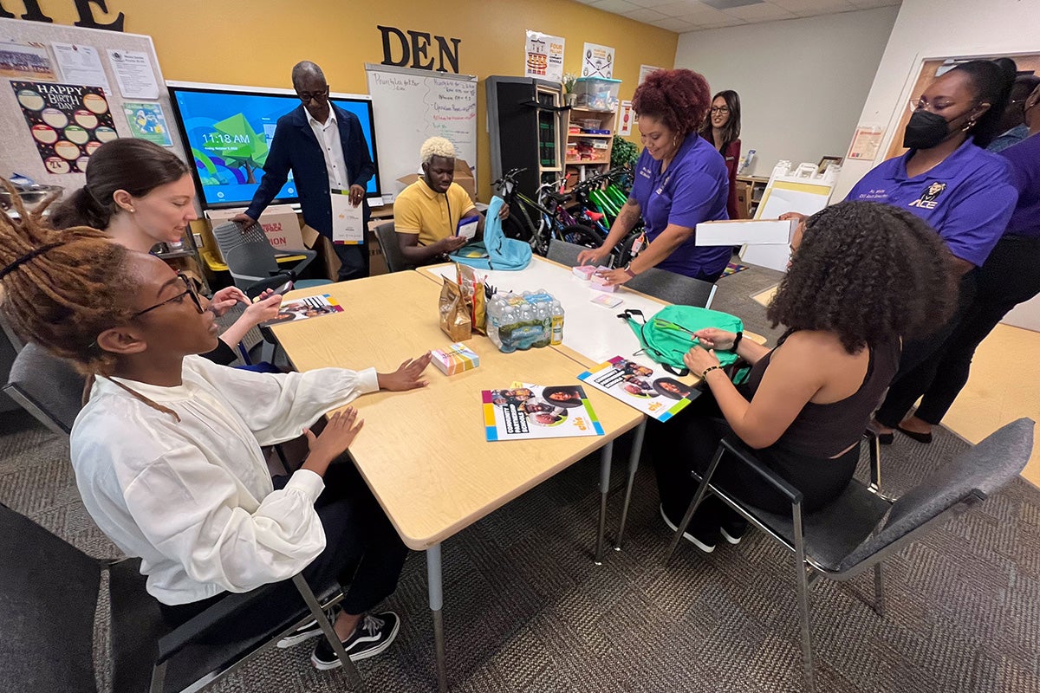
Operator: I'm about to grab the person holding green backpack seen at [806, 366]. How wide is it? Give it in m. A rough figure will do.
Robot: 0.5 m
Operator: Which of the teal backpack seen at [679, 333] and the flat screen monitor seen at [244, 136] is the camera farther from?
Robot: The flat screen monitor
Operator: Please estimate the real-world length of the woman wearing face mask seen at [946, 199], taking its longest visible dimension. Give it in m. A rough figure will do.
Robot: 1.3 m
